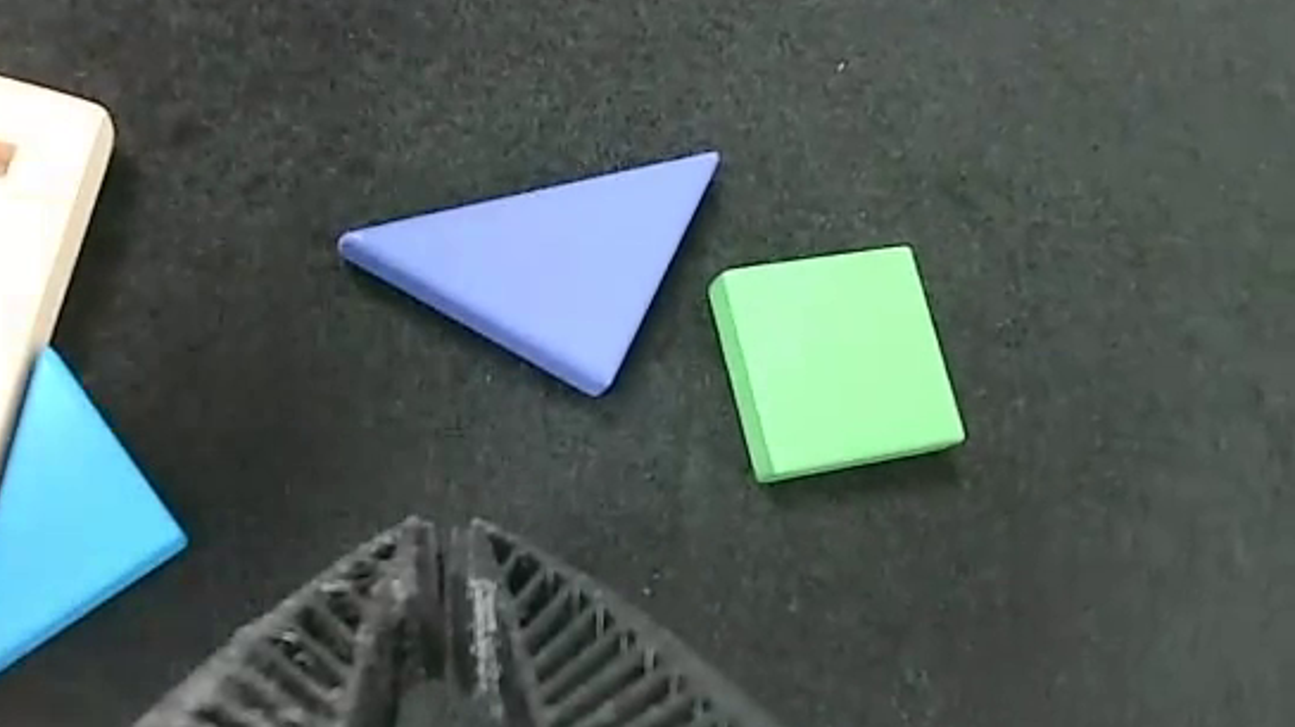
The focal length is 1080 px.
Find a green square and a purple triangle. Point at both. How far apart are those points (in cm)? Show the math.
Green square: pixel (835, 364), depth ≈ 17.7 cm
Purple triangle: pixel (552, 262), depth ≈ 17.3 cm
Difference across the image ≈ 4.9 cm
Depth difference = 17.7 - 17.3 = 0.4 cm
Distance = √(difference across the image² + depth difference²) = √(4.9² + 0.4²) = 4.9 cm
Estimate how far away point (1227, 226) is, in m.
0.214
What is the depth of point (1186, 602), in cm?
19.0
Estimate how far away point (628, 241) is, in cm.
17.6
